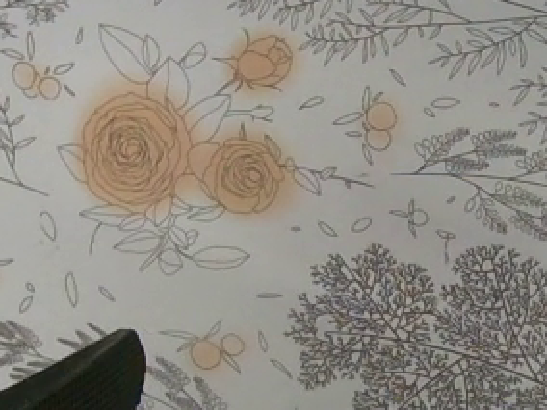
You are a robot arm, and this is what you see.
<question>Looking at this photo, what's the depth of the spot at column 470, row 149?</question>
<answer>Along the camera's viewing axis, the spot at column 470, row 149 is 25.1 centimeters out.</answer>
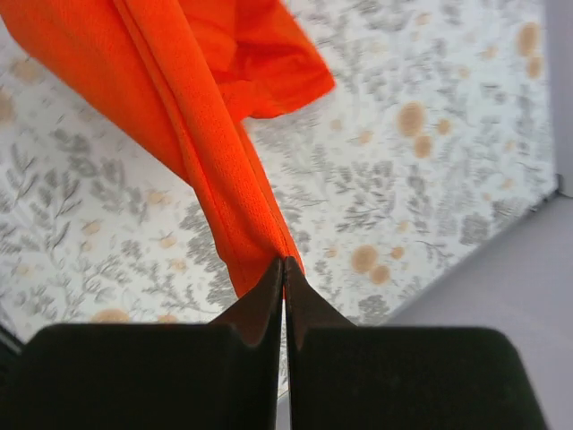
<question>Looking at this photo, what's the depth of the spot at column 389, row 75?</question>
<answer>Along the camera's viewing axis, the spot at column 389, row 75 is 38.9 centimeters out.</answer>
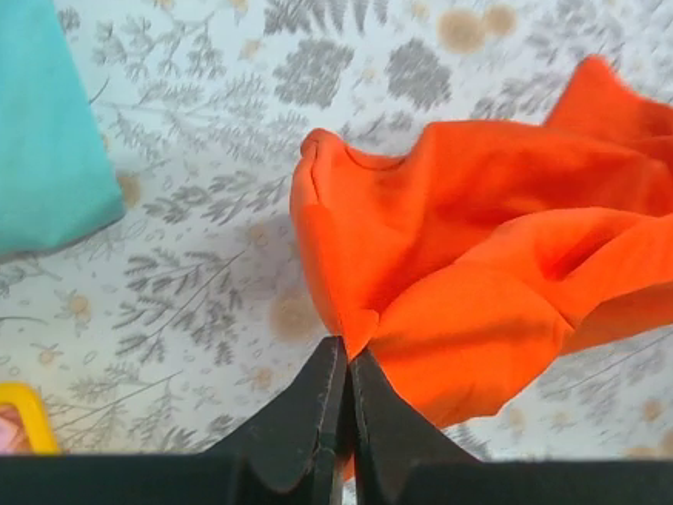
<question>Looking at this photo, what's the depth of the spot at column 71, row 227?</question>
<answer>Along the camera's viewing axis, the spot at column 71, row 227 is 42.2 centimeters out.</answer>
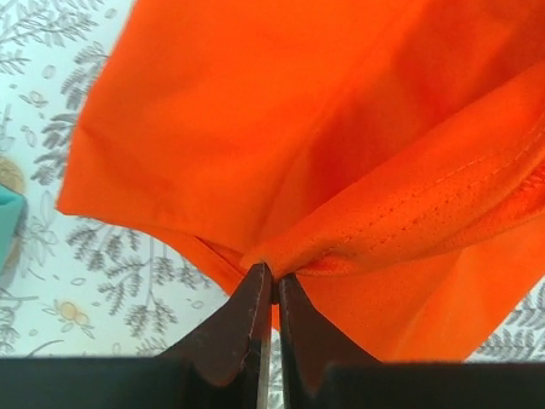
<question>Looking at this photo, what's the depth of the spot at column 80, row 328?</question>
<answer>Along the camera's viewing axis, the spot at column 80, row 328 is 29.9 centimeters out.</answer>
